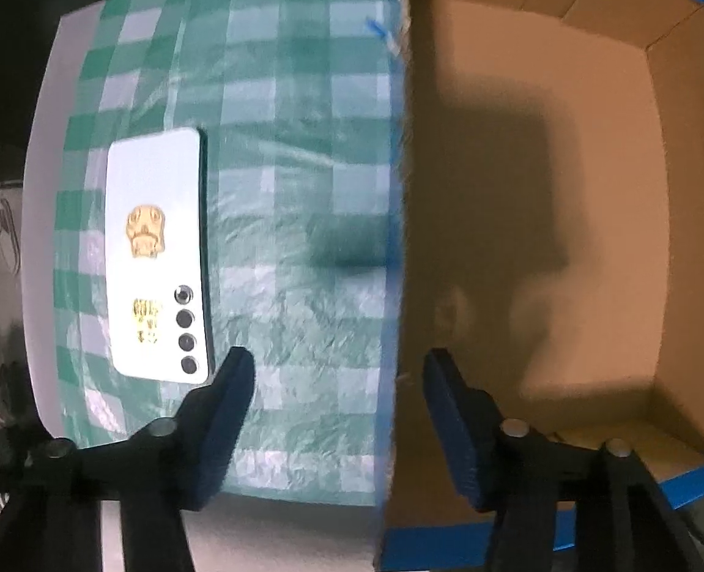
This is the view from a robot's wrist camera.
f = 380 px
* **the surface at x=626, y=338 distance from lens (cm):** 21.4
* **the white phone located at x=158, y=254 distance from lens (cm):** 21.2
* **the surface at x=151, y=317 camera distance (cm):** 21.6
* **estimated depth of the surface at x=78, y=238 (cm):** 21.8
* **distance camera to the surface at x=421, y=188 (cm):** 20.8
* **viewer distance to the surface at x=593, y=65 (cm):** 19.7
